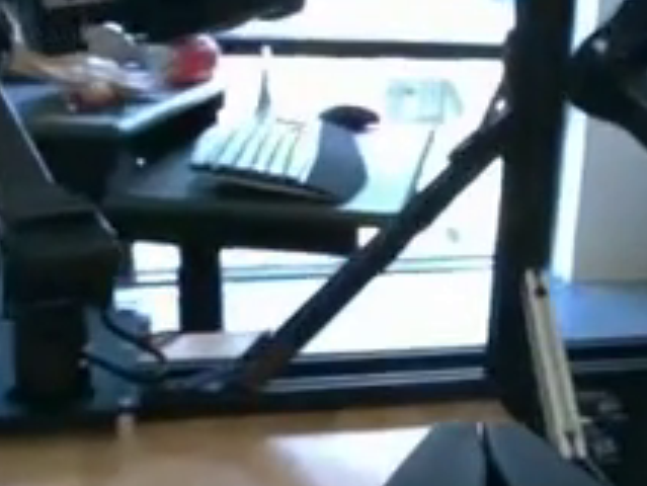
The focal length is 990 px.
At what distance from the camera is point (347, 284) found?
2.648 ft

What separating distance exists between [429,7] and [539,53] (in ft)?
9.39

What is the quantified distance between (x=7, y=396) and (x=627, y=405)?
519 millimetres

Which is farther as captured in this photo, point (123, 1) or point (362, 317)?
point (362, 317)

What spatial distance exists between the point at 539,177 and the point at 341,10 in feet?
9.22

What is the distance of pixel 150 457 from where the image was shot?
0.72 meters

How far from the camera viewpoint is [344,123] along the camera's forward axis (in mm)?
1585

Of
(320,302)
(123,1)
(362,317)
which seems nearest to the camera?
(123,1)

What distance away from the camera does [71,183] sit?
46.99 inches

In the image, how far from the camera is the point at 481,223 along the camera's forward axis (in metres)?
0.85

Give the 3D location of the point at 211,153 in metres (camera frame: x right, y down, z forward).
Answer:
(-0.143, -0.114, 1.298)

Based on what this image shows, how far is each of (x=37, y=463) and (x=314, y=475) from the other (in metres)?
0.20

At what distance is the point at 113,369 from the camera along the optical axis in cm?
78.4

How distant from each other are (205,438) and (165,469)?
0.06 meters

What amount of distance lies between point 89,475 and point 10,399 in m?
0.10

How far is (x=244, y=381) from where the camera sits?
79.5 cm

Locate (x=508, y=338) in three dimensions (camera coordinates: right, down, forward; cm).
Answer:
(15.7, 8.1, 81.7)

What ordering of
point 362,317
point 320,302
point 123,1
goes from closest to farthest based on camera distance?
point 123,1 < point 320,302 < point 362,317

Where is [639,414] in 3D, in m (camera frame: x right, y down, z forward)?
(0.283, 0.154, 0.856)

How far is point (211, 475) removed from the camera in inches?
27.34

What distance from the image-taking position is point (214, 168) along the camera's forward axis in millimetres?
1244
